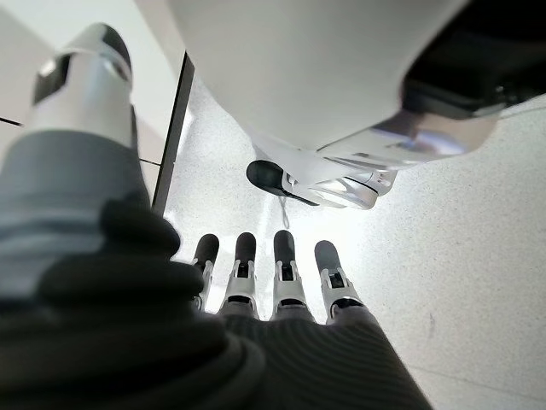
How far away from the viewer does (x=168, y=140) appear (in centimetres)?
56.2

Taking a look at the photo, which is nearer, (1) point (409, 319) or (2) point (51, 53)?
(2) point (51, 53)

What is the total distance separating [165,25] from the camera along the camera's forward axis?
46.3 centimetres

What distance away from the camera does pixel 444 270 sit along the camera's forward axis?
1.649 feet

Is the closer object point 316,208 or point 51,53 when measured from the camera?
point 51,53

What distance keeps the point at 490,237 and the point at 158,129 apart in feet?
2.288

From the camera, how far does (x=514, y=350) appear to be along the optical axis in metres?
0.478

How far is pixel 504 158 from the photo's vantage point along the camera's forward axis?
0.489m

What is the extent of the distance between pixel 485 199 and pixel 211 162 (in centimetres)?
57.6

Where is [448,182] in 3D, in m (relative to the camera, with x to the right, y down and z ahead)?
(0.399, -0.052, 0.504)

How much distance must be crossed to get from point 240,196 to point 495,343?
0.600 meters

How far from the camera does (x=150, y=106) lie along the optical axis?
476 millimetres

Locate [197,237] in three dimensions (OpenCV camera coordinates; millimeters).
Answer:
(-128, 72, 611)

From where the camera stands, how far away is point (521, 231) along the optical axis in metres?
0.479

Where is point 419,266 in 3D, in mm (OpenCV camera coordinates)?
(344, 118, 511)

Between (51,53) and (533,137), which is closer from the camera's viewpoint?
(51,53)

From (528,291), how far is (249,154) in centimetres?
62.8

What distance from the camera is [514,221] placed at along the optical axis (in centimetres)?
48.2

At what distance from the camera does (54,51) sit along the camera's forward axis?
29.2cm

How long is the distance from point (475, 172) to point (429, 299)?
10.68 inches

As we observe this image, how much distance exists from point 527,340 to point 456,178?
0.349 m
